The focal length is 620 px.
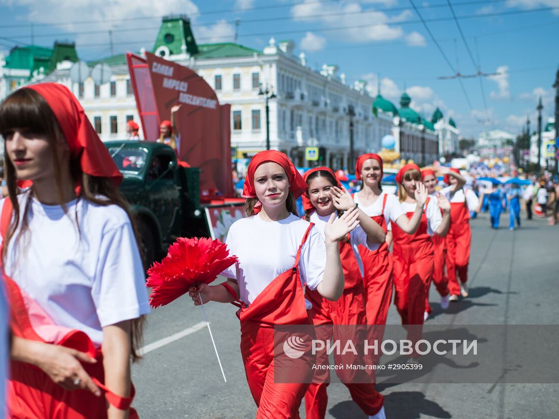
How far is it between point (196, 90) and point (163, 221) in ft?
12.8

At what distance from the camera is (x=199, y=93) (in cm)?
1353

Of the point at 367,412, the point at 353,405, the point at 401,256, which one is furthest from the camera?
the point at 401,256

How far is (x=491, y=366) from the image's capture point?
5.96 meters

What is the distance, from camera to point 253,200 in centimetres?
370

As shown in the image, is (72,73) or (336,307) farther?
(72,73)

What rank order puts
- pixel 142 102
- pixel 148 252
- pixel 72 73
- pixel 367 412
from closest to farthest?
pixel 367 412
pixel 148 252
pixel 142 102
pixel 72 73

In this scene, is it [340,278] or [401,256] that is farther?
[401,256]

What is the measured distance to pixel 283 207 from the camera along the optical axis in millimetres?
3442

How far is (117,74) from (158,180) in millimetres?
52756

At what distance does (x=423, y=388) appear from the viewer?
5410 millimetres

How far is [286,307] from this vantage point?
3.17 metres

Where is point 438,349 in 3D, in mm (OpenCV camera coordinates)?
(1706, 1501, 6659)

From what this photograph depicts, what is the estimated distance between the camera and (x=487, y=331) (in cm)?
741

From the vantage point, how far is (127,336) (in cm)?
195

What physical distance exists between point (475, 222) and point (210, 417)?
23.7 metres

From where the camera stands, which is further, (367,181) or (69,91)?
(367,181)

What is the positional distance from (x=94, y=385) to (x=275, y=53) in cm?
5666

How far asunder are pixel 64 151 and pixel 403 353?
5157 mm

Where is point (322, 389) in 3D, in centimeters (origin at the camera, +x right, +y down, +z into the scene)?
(26, 111, 382)

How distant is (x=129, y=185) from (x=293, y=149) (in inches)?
2107

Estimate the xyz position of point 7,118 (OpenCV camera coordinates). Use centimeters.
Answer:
(-83, -28, 188)

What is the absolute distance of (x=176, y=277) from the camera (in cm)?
293
